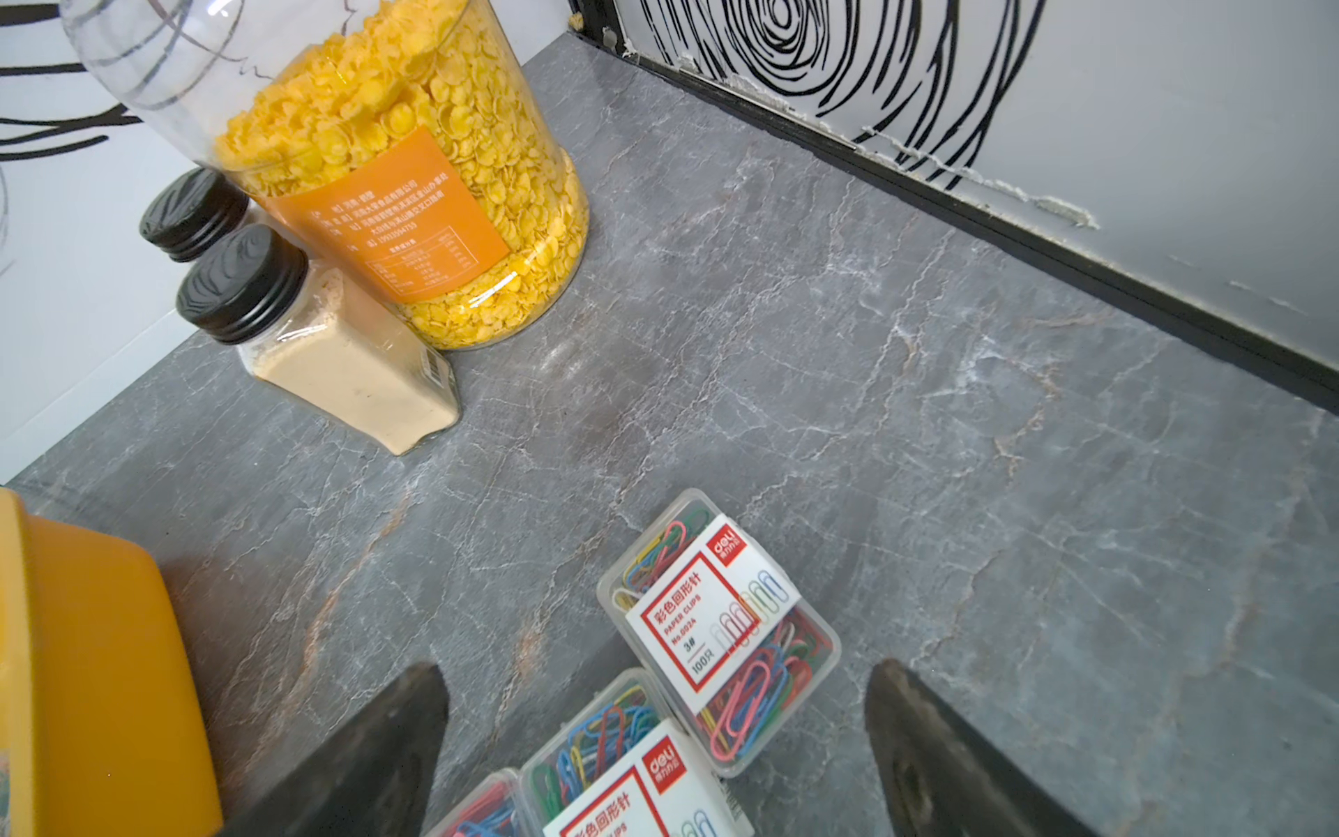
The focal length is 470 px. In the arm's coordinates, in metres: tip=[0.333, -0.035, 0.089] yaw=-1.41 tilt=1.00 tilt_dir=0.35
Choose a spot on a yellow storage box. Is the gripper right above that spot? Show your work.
Yellow storage box: pixel (104, 745)
Spot straight below the gripper: (709, 690)
Offset right in the picture ~ -0.209 m
Offset up in the picture ~ -0.018 m
Picture right, in the arm's axes = (cos(yaw), sin(yaw)) = (cos(-1.41), sin(-1.41)) = (0.160, -0.987)
Picture up, in the arm's axes = (-sin(yaw), cos(yaw)) = (0.987, 0.160)
Move = offset right * picture right + offset up * picture up = -0.209 * (0.160, -0.987) + (-0.018) * (0.987, 0.160) = (-0.051, 0.203) m
New position = tip + move = (0.333, -0.035) + (-0.051, 0.203) = (0.282, 0.168) m
Length of the move = sqrt((-0.051)**2 + 0.203**2) = 0.209 m
Lined up (within 0.02 m)? 0.209 >= 0.02, so no
